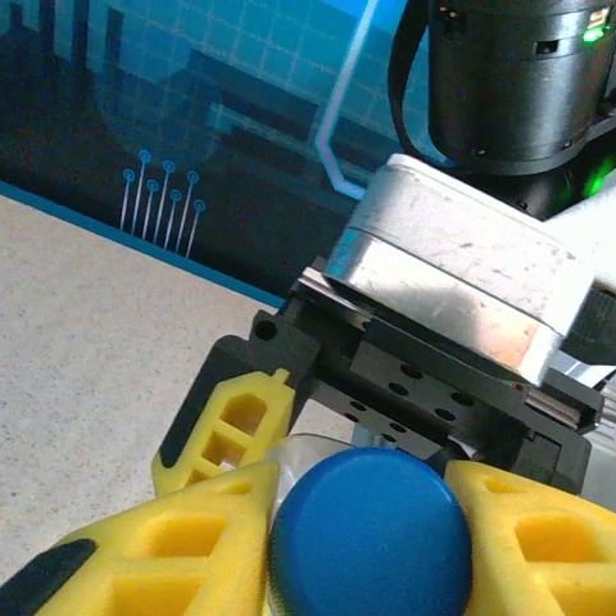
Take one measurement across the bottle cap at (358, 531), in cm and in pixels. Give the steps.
Real size ≈ 2.8 cm
Edges: (271, 531), (469, 531)
Size in pixels = 469 − 271 = 198 px
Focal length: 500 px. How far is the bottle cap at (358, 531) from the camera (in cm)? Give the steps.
Distance from the camera = focal length × real size ÷ size in pixels = 500 × 2.8 ÷ 198 = 7.1 cm
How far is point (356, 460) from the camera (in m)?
0.074
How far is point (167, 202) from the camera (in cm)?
74.2
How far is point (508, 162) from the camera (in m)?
0.161
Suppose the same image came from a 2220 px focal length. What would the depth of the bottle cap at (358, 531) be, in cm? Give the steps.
Distance from the camera = focal length × real size ÷ size in pixels = 2220 × 2.8 ÷ 198 = 31.4 cm
